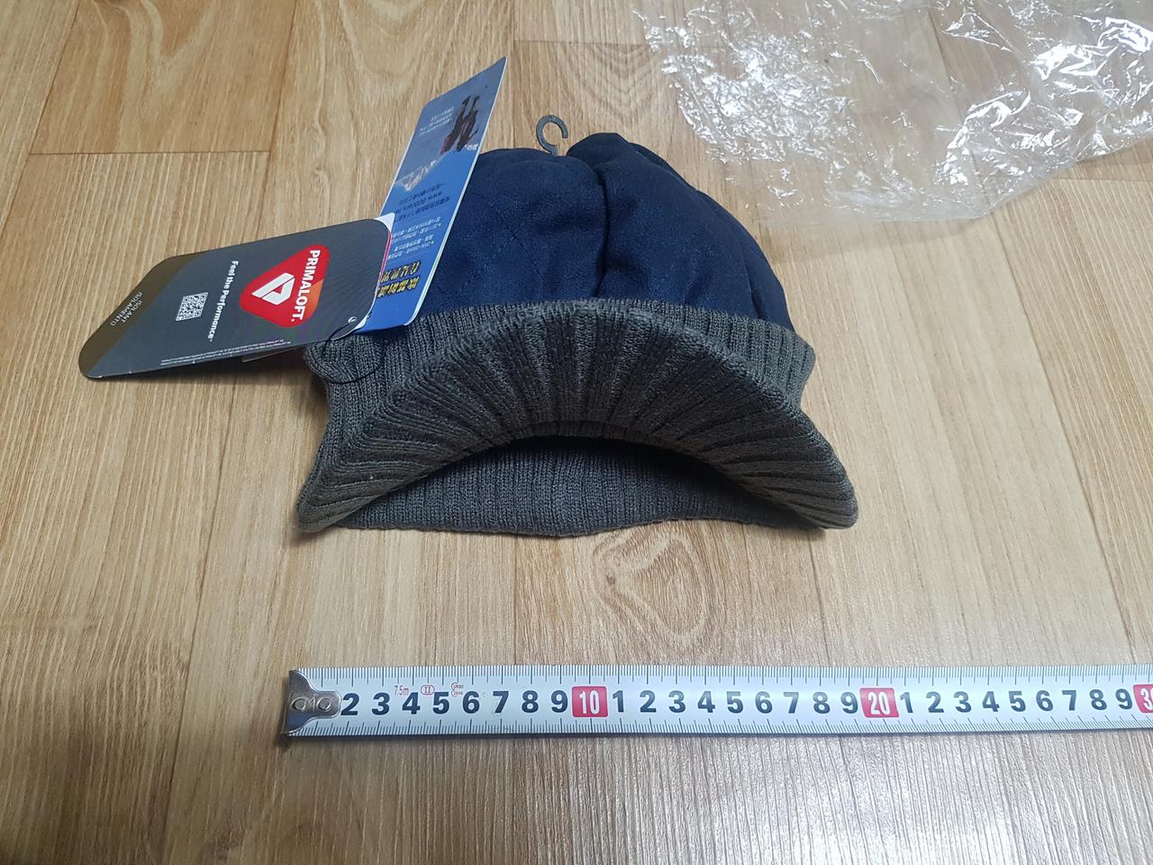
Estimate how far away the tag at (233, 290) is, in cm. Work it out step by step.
Opposite edges: (90, 335), (379, 278)
True size ≈ 11.2 cm
Size in pixels = √((379 − 90)² + (335 − 278)²) = 295 px
Focal length ≈ 870 px
Distance from the camera = focal length × true size ÷ size in pixels = 870 × 11.2 ÷ 295 = 33.0 cm
